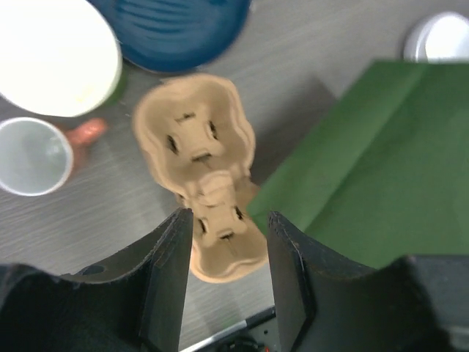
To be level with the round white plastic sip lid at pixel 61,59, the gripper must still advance 11.6cm.
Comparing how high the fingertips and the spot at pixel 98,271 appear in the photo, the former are higher.
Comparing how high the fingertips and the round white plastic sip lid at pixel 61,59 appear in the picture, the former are lower.
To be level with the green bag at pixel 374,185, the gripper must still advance 5.6cm.
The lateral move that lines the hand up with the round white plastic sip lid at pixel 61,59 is 12.1cm to the left.
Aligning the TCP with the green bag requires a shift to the right.
